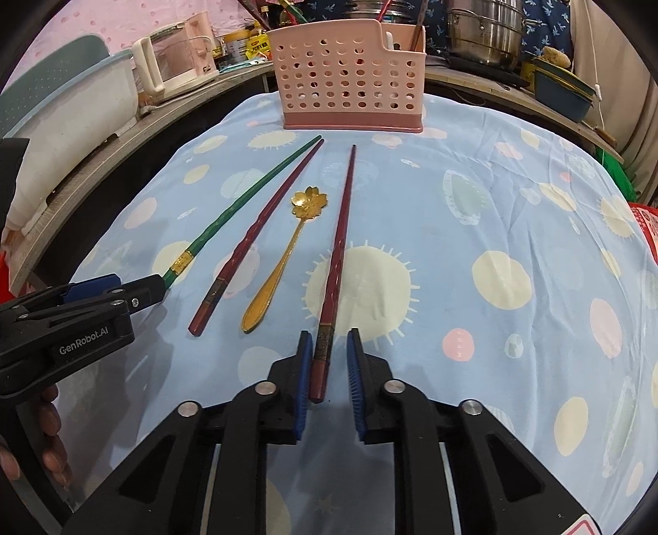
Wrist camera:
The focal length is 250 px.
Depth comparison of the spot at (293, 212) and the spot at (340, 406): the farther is the spot at (293, 212).
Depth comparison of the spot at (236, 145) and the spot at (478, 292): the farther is the spot at (236, 145).
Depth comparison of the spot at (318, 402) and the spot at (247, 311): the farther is the spot at (247, 311).
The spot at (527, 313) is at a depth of 119mm.
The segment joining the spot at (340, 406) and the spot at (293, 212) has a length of 139mm.
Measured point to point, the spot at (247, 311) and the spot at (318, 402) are 64mm apart.
